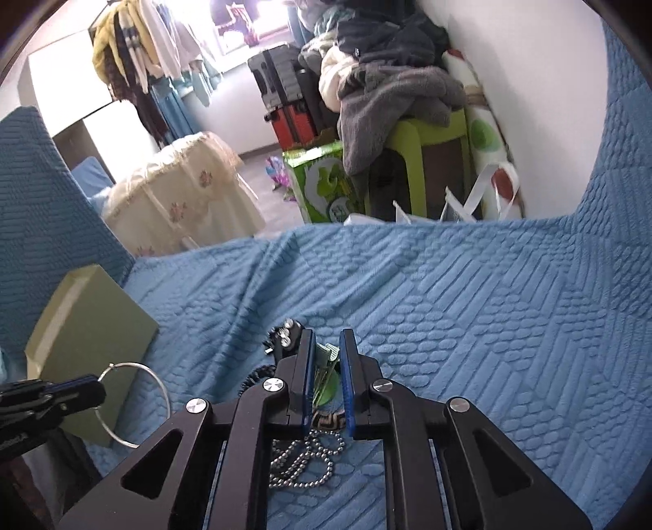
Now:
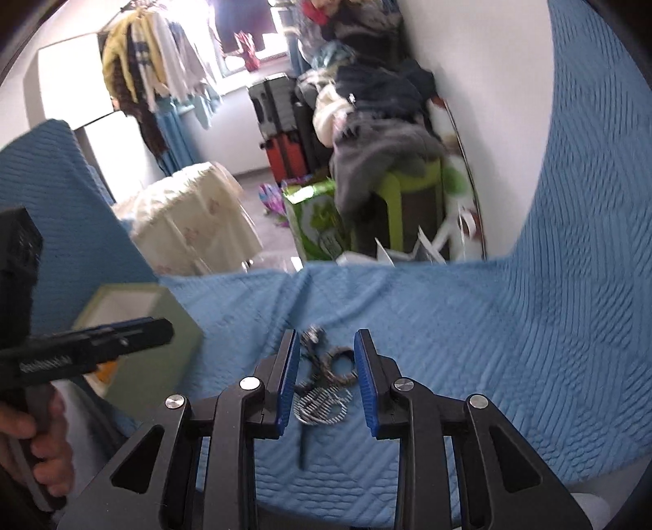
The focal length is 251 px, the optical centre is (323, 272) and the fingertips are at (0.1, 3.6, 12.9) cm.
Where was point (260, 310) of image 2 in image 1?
[222, 296]
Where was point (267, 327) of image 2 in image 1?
[226, 318]
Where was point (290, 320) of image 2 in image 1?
[258, 308]
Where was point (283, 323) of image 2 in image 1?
[247, 313]
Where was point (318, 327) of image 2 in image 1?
[296, 324]
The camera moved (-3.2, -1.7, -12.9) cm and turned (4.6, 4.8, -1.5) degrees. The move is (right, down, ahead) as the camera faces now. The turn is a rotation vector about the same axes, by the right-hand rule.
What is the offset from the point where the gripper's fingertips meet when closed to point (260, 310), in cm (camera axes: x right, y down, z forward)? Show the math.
Same point in image 1: (222, 296)
Lens distortion: small
With the camera's turn undone = (222, 296) rotated by (-4.6, -4.8, 1.5) degrees = (194, 315)
Shift in x = 194 - 260 = -66 px
Pixels from centre = 194 - 323 = -129 px
Depth = (focal length × move right - pixels from centre × move ahead) / shift = (251 × (-3.2) - (-129) × (-12.9)) / (-66) = (-803.2 - 1664.1) / (-66) = -2467.3 / (-66) = 37.4 cm
Right of the camera ≈ -9.7 cm
Down from the camera ≈ 5.9 cm
From the fingertips = (right, down, depth) - fingertips = (-9.7, 5.9, 37.4) - (0.1, 3.6, 12.9) = (-9.8, 2.3, 24.5) cm
Between the fingers? no
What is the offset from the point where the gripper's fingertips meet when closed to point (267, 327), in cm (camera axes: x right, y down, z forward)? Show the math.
Same point in image 1: (226, 318)
Lens distortion: small
With the camera's turn undone = (226, 318) rotated by (-4.6, -4.8, 1.5) degrees = (197, 338)
Shift in x = 197 - 267 = -70 px
Pixels from centre = 197 - 323 = -126 px
Depth = (focal length × move right - pixels from centre × move ahead) / shift = (251 × (-3.2) - (-126) × (-12.9)) / (-70) = (-803.2 - 1625.4) / (-70) = -2428.6 / (-70) = 34.7 cm
Right of the camera ≈ -8.0 cm
Down from the camera ≈ 7.9 cm
From the fingertips = (right, down, depth) - fingertips = (-8.0, 7.9, 34.7) - (0.1, 3.6, 12.9) = (-8.1, 4.3, 21.8) cm
Between the fingers? no
